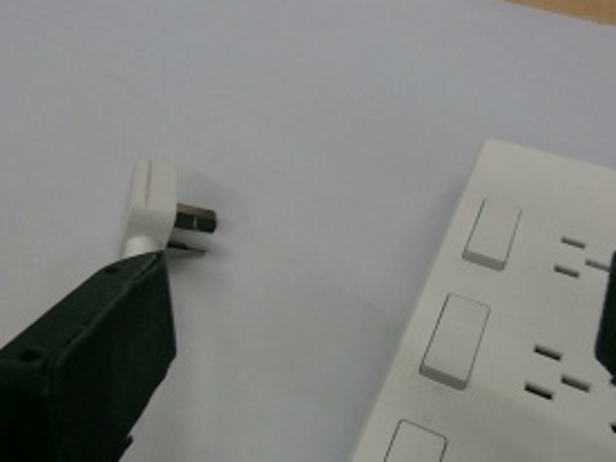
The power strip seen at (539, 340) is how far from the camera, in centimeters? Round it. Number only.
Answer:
14
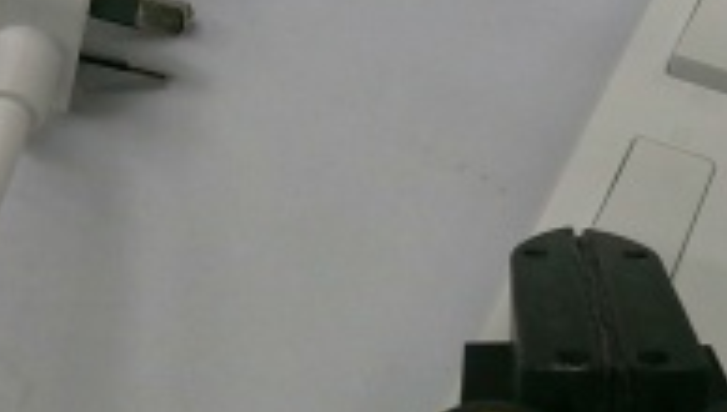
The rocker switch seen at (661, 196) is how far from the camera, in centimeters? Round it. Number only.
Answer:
12
